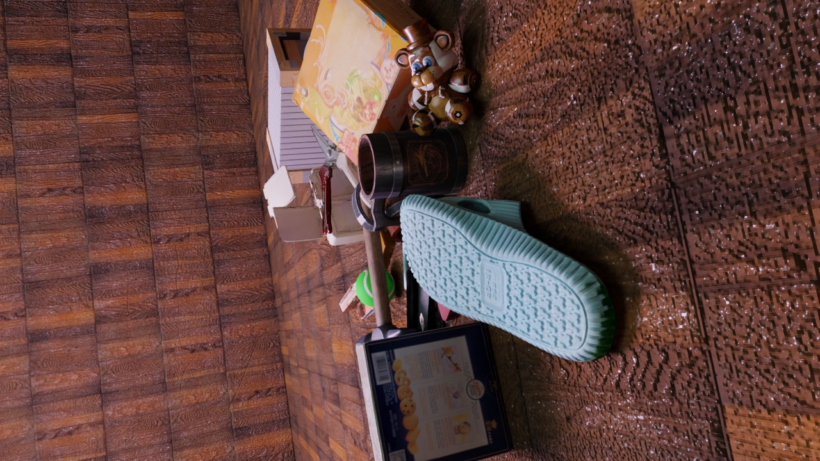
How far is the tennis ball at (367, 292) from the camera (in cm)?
95.5
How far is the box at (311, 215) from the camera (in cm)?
97.7
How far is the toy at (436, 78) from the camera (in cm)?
63.0
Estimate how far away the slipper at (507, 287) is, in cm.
54.9
